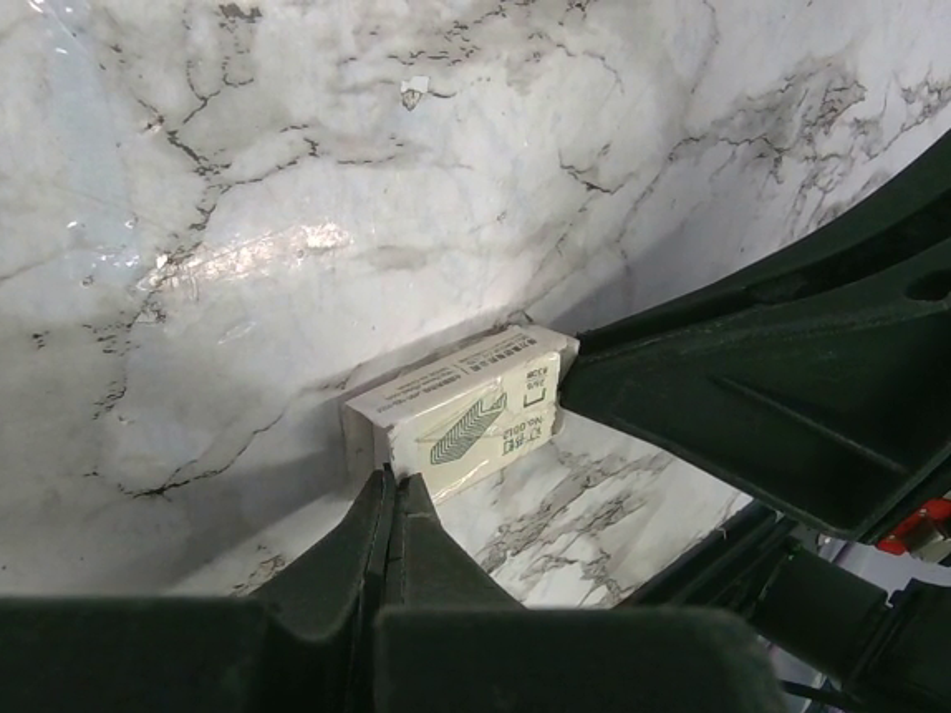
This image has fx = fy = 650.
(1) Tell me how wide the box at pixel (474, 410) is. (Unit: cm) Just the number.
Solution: 3.3
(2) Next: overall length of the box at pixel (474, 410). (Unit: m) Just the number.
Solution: 0.063
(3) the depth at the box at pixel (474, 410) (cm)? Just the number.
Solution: 15.1
